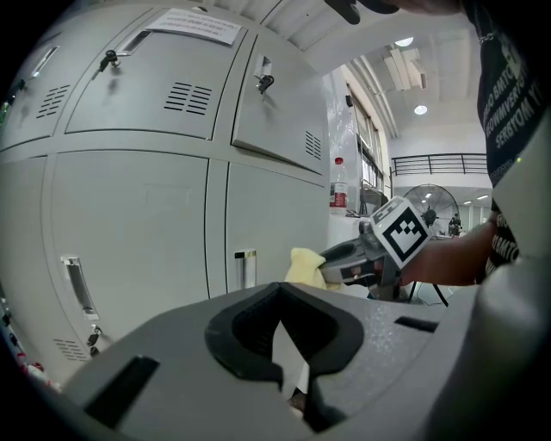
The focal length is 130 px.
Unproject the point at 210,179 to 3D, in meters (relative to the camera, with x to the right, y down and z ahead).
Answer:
(-0.100, -0.061, 0.181)

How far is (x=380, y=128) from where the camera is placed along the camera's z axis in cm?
383.4

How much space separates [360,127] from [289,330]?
13.652 ft

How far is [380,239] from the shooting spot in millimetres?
136

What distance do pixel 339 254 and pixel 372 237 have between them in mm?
75

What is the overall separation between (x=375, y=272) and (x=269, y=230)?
0.19 meters

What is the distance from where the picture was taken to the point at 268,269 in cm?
25.6

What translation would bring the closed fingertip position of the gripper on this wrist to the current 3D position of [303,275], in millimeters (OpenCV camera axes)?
(32, 28, 69)

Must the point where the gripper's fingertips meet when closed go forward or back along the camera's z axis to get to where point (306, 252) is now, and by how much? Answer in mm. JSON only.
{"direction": "forward", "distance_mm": 103}

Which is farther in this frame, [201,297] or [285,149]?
[285,149]

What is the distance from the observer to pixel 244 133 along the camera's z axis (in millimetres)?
193

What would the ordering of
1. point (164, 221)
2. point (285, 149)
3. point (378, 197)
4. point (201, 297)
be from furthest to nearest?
1. point (378, 197)
2. point (285, 149)
3. point (201, 297)
4. point (164, 221)

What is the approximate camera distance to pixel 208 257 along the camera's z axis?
0.19 m

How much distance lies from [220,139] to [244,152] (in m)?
0.04

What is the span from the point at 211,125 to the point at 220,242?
19.2 cm

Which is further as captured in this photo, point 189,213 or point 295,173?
point 295,173

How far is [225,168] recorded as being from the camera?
0.19 meters

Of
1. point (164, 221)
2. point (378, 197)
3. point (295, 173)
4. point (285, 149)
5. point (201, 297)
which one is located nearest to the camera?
point (164, 221)

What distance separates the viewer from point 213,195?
7.35 inches

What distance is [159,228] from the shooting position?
0.14 m

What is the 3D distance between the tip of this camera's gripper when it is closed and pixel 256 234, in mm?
135

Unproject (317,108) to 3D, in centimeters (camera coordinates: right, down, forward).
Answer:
(12.6, -34.0, 31.9)

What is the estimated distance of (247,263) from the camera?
229mm

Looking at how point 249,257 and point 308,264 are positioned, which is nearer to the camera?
point 308,264

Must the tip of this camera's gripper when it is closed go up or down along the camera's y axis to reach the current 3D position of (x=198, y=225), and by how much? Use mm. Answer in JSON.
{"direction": "up", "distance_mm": 45}

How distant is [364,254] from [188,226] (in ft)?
0.85

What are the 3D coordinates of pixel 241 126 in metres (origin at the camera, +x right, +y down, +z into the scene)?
(-0.059, -0.158, 0.189)
